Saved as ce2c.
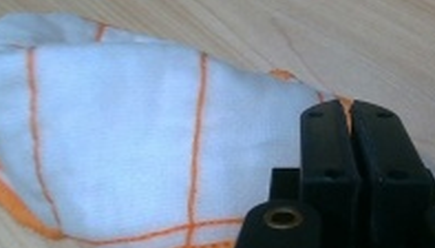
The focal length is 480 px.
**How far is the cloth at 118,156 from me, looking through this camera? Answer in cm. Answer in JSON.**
{"estimate_cm": 14.5}

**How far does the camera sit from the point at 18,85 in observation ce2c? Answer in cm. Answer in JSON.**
{"estimate_cm": 15.1}

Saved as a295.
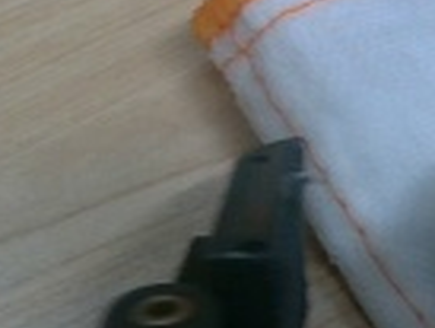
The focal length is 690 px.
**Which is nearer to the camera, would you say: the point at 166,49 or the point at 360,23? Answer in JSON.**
{"estimate": "point at 360,23"}

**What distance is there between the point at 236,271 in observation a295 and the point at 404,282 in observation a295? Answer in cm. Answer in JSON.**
{"estimate_cm": 2.9}

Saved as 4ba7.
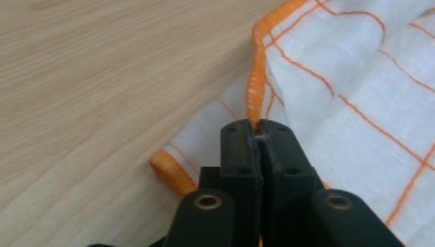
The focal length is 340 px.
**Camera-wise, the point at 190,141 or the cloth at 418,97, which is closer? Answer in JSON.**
{"estimate": "point at 190,141"}

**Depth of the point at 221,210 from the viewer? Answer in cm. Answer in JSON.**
{"estimate_cm": 7.0}

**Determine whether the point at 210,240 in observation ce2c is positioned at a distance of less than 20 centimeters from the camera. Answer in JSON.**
{"estimate": true}

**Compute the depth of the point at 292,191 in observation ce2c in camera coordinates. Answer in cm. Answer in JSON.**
{"estimate_cm": 8.8}

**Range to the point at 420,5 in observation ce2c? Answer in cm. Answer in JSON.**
{"estimate_cm": 19.3}

